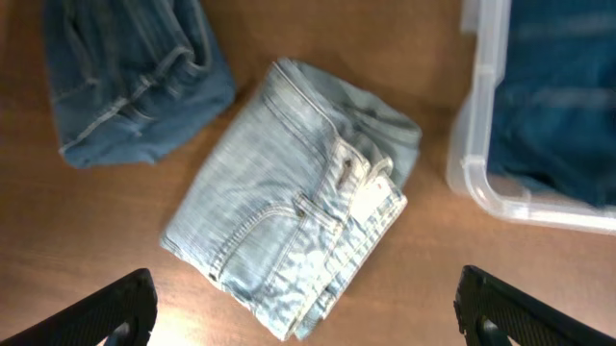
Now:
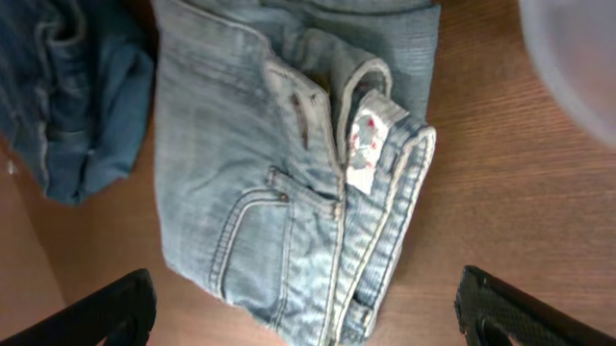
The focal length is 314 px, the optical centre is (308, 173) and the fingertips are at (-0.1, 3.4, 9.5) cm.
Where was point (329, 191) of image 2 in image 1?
[339, 216]
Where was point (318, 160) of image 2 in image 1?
[343, 196]
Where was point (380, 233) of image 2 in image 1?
[358, 249]
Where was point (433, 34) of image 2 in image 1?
[415, 160]
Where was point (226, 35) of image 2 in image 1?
[314, 115]
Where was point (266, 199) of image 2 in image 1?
[288, 211]
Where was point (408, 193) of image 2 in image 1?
[380, 230]
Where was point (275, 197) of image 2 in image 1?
[295, 212]
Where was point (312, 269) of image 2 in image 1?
[305, 264]
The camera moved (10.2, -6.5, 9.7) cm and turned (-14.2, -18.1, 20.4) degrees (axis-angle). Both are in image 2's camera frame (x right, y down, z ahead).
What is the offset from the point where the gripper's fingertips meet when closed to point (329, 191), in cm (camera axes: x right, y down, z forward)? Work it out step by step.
Same point in image 1: (339, 216)
Lens distortion: small
With the camera's turn undone = (339, 216) rotated by (14.2, 18.1, -20.4) degrees = (445, 105)
Disparity in x = 445 - 329 = 116 px
Pixels from centre = 445 - 308 = 137 px
Depth = (focal length × move right - pixels from centre × move ahead) / disparity = (314 × 10.2 - 137 × 9.7) / 116 = (3202.8 - 1328.9) / 116 = 1873.9 / 116 = 16.2 cm
Right of the camera = (x - centre x) × depth / focal length = (329 - 308) × 16.2 / 314 = 1.1 cm
Down from the camera = (y - centre y) × depth / focal length = (191 - 173) × 16.2 / 314 = 0.9 cm
From the fingertips = (right, down, depth) - fingertips = (1.1, 0.9, 16.2) - (-0.1, 3.4, 9.5) = (1.2, -2.5, 6.7) cm
Would closing now pinch that exact spot? no
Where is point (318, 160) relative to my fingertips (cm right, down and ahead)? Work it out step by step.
Same point in image 1: (343, 196)
Lens distortion: small
With the camera's turn undone = (343, 196) rotated by (14.2, 18.1, -20.4) degrees = (443, 83)
Disparity in x = 443 - 318 = 125 px
Pixels from centre = 443 - 308 = 135 px
Depth = (focal length × move right - pixels from centre × move ahead) / disparity = (314 × 10.2 - 135 × 9.7) / 125 = (3202.8 - 1309.5) / 125 = 1893.3 / 125 = 15.1 cm
Right of the camera = (x - centre x) × depth / focal length = (318 - 308) × 15.1 / 314 = 0.5 cm
Down from the camera = (y - centre y) × depth / focal length = (160 - 173) × 15.1 / 314 = -0.6 cm
From the fingertips = (right, down, depth) - fingertips = (0.5, -0.6, 15.1) - (-0.1, 3.4, 9.5) = (0.6, -4.0, 5.6) cm
Would closing now pinch that exact spot? no
